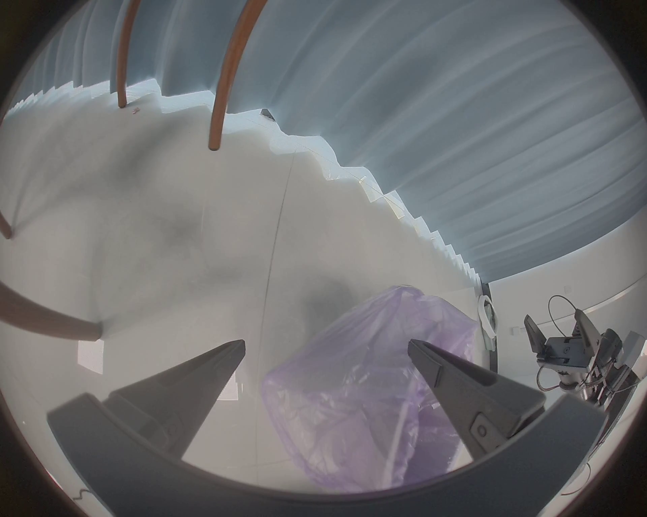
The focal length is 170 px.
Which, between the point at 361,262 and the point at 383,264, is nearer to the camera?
the point at 361,262

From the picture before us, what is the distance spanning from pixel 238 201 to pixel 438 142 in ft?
1.970

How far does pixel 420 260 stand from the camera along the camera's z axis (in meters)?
0.716

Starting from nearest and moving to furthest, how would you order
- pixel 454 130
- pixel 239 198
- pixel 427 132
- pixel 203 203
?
pixel 203 203, pixel 239 198, pixel 454 130, pixel 427 132

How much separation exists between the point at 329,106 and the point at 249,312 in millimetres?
535

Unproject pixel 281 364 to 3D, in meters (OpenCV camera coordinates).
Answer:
(-0.076, 0.190, 0.279)

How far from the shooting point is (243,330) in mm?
266

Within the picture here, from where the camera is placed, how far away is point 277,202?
15.01 inches

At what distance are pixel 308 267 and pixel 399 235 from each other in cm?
45.2

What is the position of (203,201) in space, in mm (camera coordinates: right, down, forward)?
(-229, -111, 285)

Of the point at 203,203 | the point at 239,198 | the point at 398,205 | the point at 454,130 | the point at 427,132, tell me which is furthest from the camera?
the point at 398,205

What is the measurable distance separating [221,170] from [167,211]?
0.147 m

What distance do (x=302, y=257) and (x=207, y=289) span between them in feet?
0.651

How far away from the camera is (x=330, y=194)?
495 millimetres

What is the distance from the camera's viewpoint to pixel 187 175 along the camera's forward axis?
0.904ft

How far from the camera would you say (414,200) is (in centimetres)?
68.3

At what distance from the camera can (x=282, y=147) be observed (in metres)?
0.447

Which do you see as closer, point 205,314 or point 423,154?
point 205,314

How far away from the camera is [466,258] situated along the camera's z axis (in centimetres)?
108.6

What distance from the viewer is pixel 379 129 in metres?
0.389

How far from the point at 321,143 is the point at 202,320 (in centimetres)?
60.5

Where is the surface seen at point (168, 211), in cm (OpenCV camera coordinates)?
(-27.5, -8.3, 24.1)

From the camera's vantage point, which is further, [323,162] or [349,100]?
[323,162]
